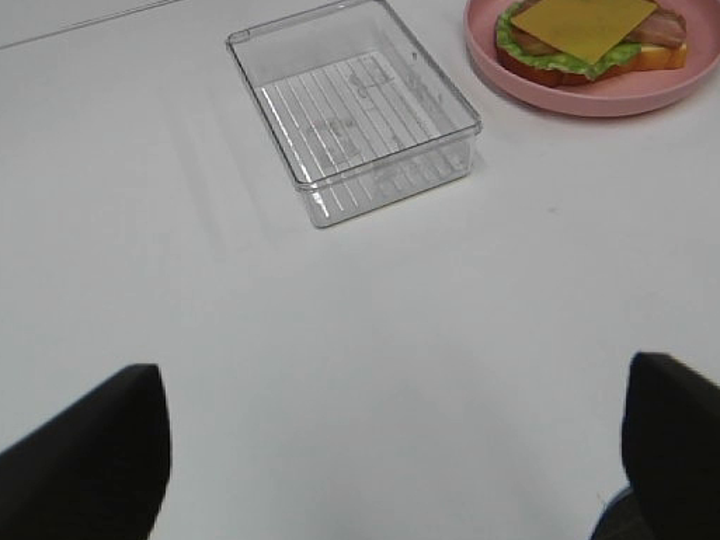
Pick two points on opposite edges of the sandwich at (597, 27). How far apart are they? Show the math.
Physical span ≈ 15.1 cm
Endpoints: (495, 44), (679, 14)
Apparent span = √((679 - 495)² + (44 - 14)²) = 186 px
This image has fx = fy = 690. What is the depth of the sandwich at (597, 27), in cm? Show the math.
Distance = focal length × physical span / apparent span = 690 × 15.1 / 186 = 56.0 cm
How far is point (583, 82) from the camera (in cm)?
53.7
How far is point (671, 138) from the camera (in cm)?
51.2
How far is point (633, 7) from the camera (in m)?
0.56
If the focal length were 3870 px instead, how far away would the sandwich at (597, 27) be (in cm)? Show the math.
Distance = focal length × physical span / apparent span = 3870 × 15.1 / 186 = 314.2 cm
